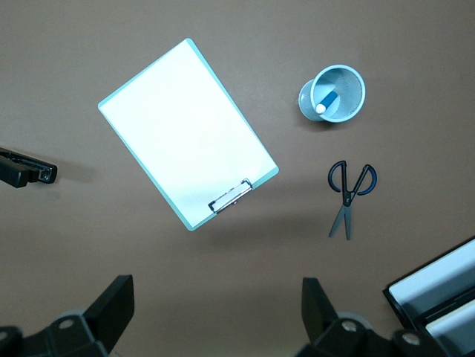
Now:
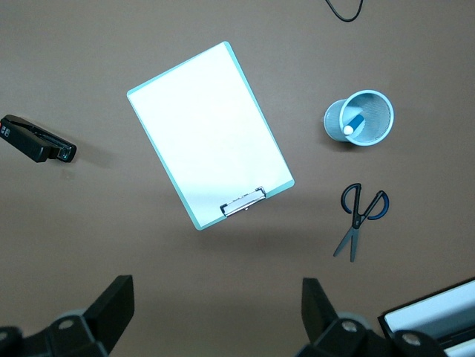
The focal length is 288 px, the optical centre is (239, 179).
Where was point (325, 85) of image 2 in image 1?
[294, 66]
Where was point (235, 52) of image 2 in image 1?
[199, 48]
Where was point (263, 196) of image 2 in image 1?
[250, 188]
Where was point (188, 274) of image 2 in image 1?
[187, 275]
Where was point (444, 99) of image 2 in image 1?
[416, 63]
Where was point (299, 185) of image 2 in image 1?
[284, 171]
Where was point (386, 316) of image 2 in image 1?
[390, 288]
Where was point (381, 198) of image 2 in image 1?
[368, 172]
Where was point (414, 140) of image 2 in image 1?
[392, 108]
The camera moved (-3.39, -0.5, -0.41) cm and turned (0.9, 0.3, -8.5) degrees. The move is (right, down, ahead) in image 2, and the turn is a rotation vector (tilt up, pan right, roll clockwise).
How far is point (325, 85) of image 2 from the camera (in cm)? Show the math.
Match in image 1: (294, 66)
Lens distortion: small
With the camera's turn undone = (294, 66) rotated by (-0.9, -0.3, 8.5) degrees = (308, 80)
Disparity in x = 308 - 325 = -17 px
Pixels from centre = 308 - 239 = 69 px
Depth = (focal length × move right - pixels from centre × move ahead) / disparity = (288 × (-3.39) - 69 × (-0.41)) / (-17) = (-976.32 - (-28.29)) / (-17) = -948.03 / (-17) = 55.8 cm
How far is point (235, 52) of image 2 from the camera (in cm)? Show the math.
Match in image 1: (199, 48)
Lens distortion: small
With the camera's turn undone = (199, 48) rotated by (-0.9, -0.3, 8.5) degrees = (217, 49)
Disparity in x = 217 - 235 = -18 px
Pixels from centre = 217 - 239 = -22 px
Depth = (focal length × move right - pixels from centre × move ahead) / disparity = (288 × (-3.39) - (-22) × (-0.41)) / (-18) = (-976.32 - 9.02) / (-18) = -985.34 / (-18) = 54.7 cm
